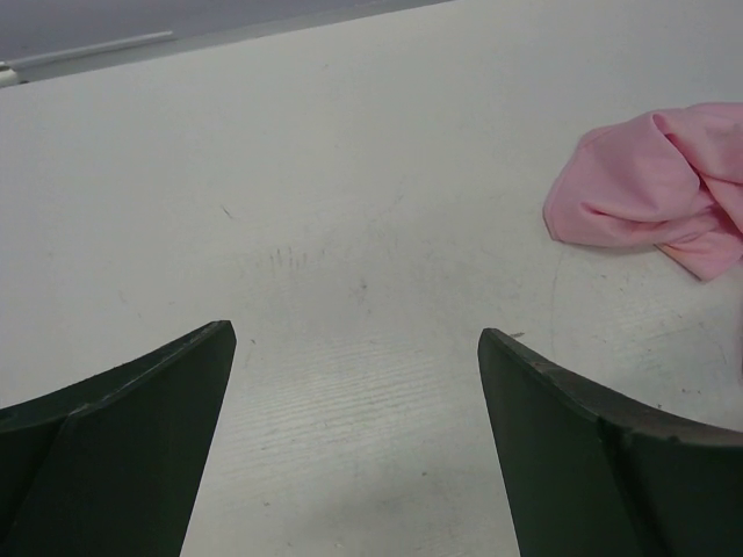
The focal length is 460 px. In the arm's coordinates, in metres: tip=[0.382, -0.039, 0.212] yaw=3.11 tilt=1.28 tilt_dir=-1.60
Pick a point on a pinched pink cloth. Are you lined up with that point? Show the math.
Pinched pink cloth: pixel (654, 179)
Going straight down, the gripper lands at: (365, 410)
Offset right in the image: about 0.208 m
Offset up in the image: about 0.158 m
Image right, in the arm's axes = (cos(yaw), sin(yaw)) = (cos(3.11), sin(3.11)) = (-1.000, 0.032)
Image up, in the arm's axes = (-sin(yaw), cos(yaw)) = (-0.032, -1.000)
Move = offset right * image right + offset up * image up = 0.208 * (-1.000, 0.032) + 0.158 * (-0.032, -1.000) = (-0.213, -0.151) m
New position = tip + move = (0.382, -0.039) + (-0.213, -0.151) = (0.169, -0.190) m
Length of the move = sqrt((-0.213)^2 + (-0.151)^2) = 0.261 m
Lined up (within 0.02 m)? 0.261 >= 0.02, so no
